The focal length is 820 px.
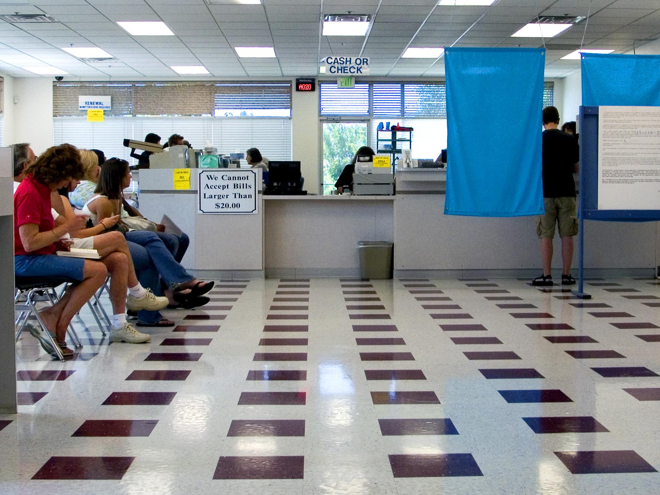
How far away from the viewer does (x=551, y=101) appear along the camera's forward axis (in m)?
14.9

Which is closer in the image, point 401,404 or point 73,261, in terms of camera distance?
point 401,404

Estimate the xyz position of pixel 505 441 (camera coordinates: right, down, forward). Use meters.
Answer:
(0.60, 0.66, 2.81)

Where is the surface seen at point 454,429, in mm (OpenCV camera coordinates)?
(449, 651, 2969)

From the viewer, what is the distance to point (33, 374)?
3988 millimetres

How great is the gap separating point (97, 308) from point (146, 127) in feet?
33.8

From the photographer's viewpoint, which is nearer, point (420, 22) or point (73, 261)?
point (73, 261)

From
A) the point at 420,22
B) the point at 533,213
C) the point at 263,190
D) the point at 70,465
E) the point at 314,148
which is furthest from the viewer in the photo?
the point at 314,148

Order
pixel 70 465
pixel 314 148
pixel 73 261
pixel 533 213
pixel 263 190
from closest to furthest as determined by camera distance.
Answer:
pixel 70 465, pixel 73 261, pixel 533 213, pixel 263 190, pixel 314 148

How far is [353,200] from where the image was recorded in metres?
8.03

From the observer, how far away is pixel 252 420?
10.2 ft

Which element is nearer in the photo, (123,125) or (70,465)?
(70,465)

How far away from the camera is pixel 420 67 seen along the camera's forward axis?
13.5 meters

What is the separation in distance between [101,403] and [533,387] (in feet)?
6.01

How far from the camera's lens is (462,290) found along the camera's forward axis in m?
7.09

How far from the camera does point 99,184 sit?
5.29m

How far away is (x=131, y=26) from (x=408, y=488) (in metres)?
8.59

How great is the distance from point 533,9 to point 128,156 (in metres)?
8.29

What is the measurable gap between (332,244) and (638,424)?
529 cm

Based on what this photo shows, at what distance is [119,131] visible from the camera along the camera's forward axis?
14.9 meters

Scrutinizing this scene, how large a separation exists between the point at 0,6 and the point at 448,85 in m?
5.06

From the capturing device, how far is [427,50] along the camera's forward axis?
11807 millimetres

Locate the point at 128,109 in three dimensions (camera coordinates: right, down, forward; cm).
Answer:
(-362, -250, 1487)
